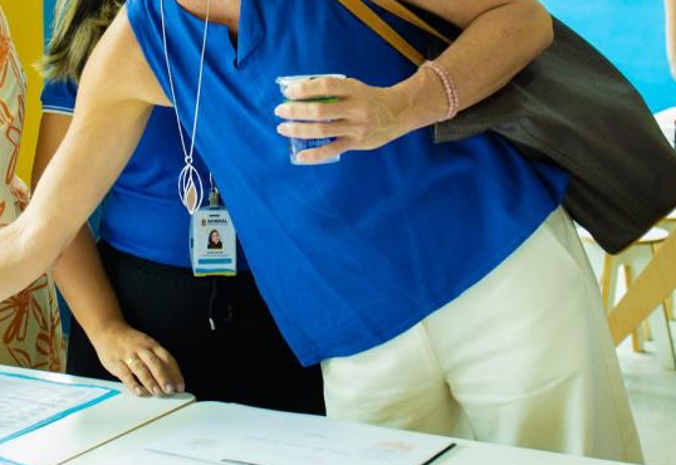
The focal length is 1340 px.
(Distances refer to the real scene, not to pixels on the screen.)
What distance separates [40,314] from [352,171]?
0.80m

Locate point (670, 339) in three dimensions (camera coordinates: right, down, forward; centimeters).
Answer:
(119, 38, 507)

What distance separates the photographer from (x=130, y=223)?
212cm

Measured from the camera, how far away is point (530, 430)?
1725 mm

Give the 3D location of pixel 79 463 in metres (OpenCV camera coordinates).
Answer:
(-0.30, 0.26, 1.53)

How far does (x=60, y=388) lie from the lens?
183 centimetres

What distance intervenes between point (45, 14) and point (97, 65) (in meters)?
2.56

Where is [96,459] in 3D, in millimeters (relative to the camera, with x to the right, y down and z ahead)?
(-278, 261, 1544)

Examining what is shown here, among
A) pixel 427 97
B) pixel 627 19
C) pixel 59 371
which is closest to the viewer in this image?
pixel 427 97

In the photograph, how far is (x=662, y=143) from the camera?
1767mm

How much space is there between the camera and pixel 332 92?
54.9 inches

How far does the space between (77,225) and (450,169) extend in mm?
517

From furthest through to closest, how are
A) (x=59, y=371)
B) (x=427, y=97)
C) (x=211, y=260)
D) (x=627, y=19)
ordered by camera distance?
(x=627, y=19)
(x=59, y=371)
(x=211, y=260)
(x=427, y=97)

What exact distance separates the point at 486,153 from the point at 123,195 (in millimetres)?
704

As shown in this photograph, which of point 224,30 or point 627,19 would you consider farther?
point 627,19

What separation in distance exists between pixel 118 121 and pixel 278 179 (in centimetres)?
27

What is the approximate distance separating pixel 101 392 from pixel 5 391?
131mm

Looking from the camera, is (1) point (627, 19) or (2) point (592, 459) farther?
(1) point (627, 19)

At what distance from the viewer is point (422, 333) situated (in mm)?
1688

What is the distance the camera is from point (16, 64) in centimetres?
199

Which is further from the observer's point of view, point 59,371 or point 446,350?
point 59,371

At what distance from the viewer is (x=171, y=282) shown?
208cm

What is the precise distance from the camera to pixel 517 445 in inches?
67.9
